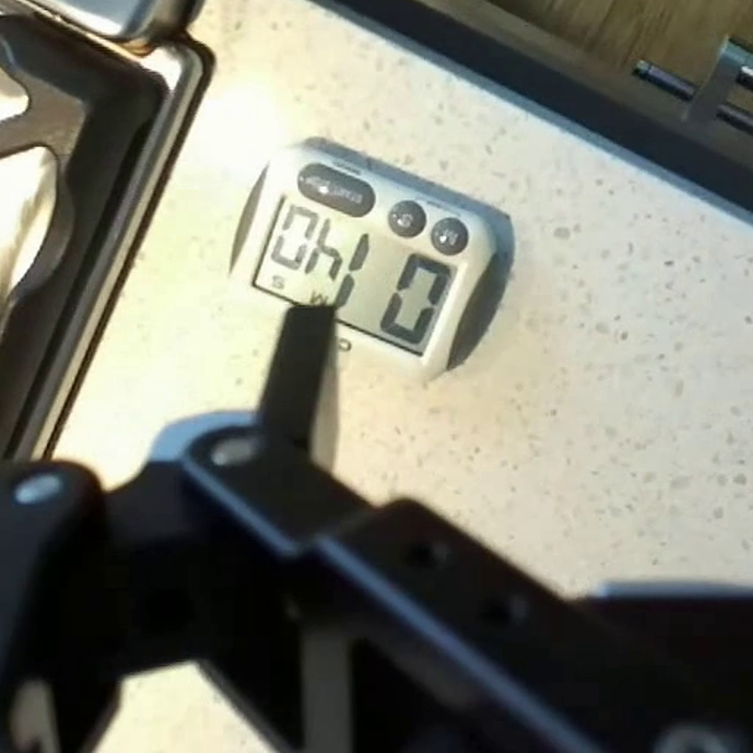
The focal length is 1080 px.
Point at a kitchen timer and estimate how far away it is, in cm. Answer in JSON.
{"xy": [370, 262], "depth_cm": 35.1}
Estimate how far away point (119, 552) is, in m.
0.11
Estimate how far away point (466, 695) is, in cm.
7.8
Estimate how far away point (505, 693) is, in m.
0.08
